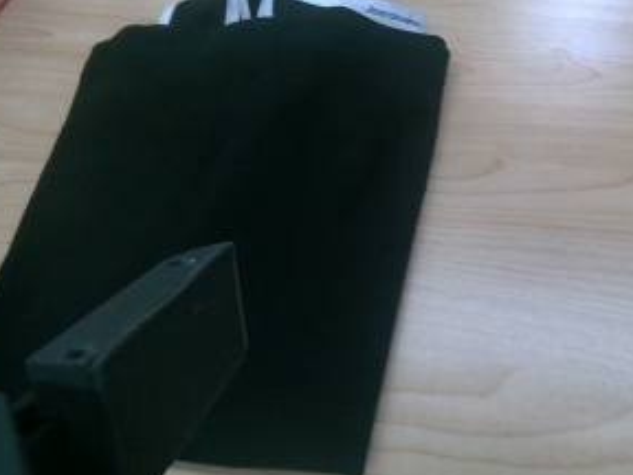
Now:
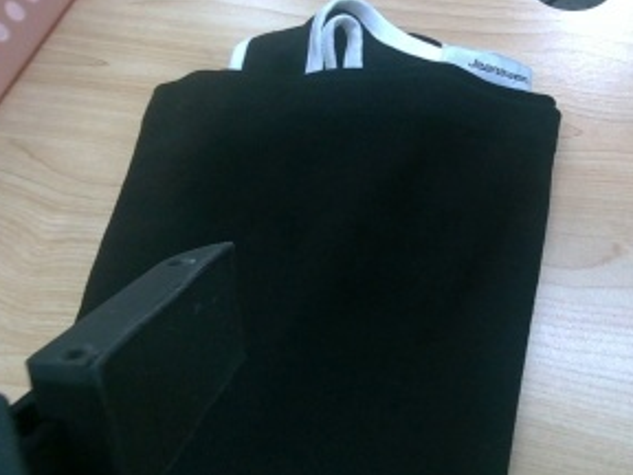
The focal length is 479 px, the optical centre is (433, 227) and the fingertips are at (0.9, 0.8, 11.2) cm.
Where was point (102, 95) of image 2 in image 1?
[46, 60]
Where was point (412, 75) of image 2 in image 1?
[314, 20]
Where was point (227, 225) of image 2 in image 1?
[150, 153]
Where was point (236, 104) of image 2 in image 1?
[161, 52]
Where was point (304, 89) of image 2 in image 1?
[221, 36]
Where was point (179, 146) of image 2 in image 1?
[111, 92]
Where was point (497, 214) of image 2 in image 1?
[389, 134]
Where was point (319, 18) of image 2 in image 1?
out of view
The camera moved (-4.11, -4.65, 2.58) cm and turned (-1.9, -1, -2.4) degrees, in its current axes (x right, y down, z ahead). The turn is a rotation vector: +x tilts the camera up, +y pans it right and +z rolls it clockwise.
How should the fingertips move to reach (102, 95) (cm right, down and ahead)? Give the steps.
Same point in image 1: (46, 60)
Lens distortion: small
With the camera's turn undone = (46, 60) rotated by (1.9, 1, 2.4) degrees = (62, 28)
Disparity in y = 28 - 95 = -67 px
Pixels from centre = 28 - 227 = -199 px
Depth = (focal length * move down - pixels from centre * move ahead) / disparity = (479 * (-4.65) - (-199) * 2.58) / (-67) = (-2227.35 - (-513.42)) / (-67) = -1713.93 / (-67) = 25.6 cm
Right of the camera ≈ -17.9 cm
Down from the camera ≈ -7.2 cm
From the fingertips = (right, down, depth) - fingertips = (-17.9, -7.2, 25.6) - (0.9, 0.8, 11.2) = (-18.8, -8.0, 14.4) cm
Would closing now pinch that exact spot? no
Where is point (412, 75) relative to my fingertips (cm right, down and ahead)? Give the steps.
Same point in image 1: (314, 20)
Lens distortion: small
With the camera's turn undone = (314, 20) rotated by (1.9, 1, 2.4) degrees = (330, -3)
Disparity in x = 330 - 412 = -82 px
Pixels from centre = 330 - 433 = -103 px
Depth = (focal length * move right - pixels from centre * move ahead) / disparity = (479 * (-4.11) - (-103) * 2.58) / (-82) = (-1968.69 - (-265.74)) / (-82) = -1702.95 / (-82) = 20.8 cm
Right of the camera = (x - centre x) * depth / focal length = (412 - 433) * 20.8 / 479 = -0.9 cm
Down from the camera = (y - centre y) * depth / focal length = (75 - 227) * 20.8 / 479 = -6.6 cm
From the fingertips = (right, down, depth) - fingertips = (-0.9, -6.6, 20.8) - (0.9, 0.8, 11.2) = (-1.8, -7.4, 9.6) cm
Would closing now pinch that exact spot? no
